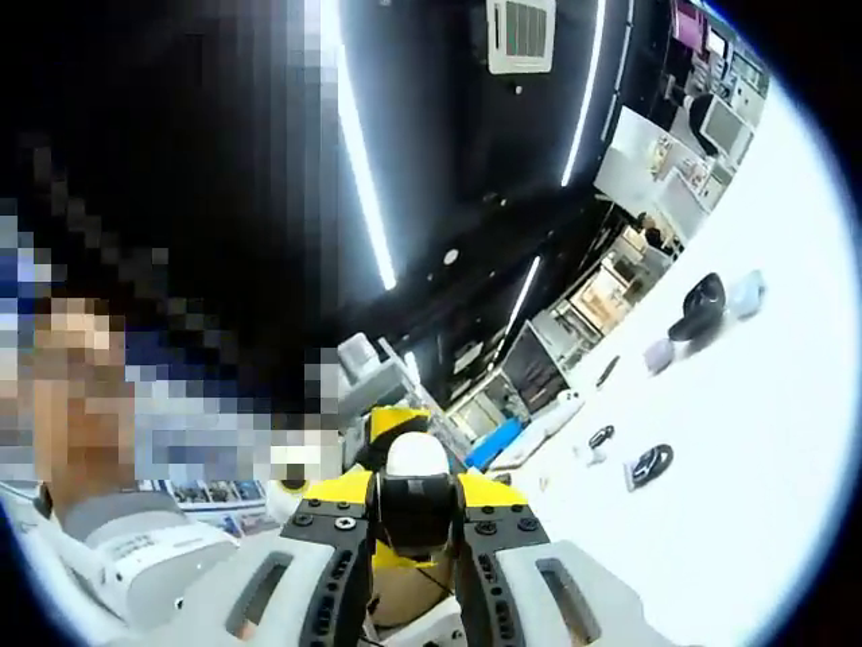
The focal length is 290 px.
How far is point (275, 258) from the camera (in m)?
2.082
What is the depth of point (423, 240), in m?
2.975
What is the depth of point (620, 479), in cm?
19.2
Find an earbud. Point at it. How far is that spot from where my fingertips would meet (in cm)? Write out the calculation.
Where the fingertips would meet: pixel (443, 457), depth: about 12.8 cm
Earbud: pixel (416, 458), depth: about 10.6 cm
Ahead = object depth - fingertip depth = 10.6 - 12.8 = -2.2 cm
Right of the fingertips: about -1.2 cm
Down from the fingertips: about -0.9 cm
Distance = sqrt(ahead^2 + right^2 + down^2) = sqrt((-2.2)^2 + (-1.2)^2 + (-0.9)^2) = 2.7 cm
